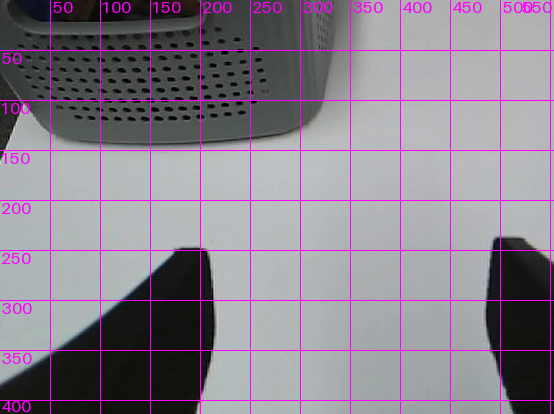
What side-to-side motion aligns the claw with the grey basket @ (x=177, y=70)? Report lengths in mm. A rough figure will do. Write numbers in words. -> One hundred eight millimetres to the left.
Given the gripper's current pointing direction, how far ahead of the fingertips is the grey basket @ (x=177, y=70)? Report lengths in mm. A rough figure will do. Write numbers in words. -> Two hundred ninety-five millimetres.
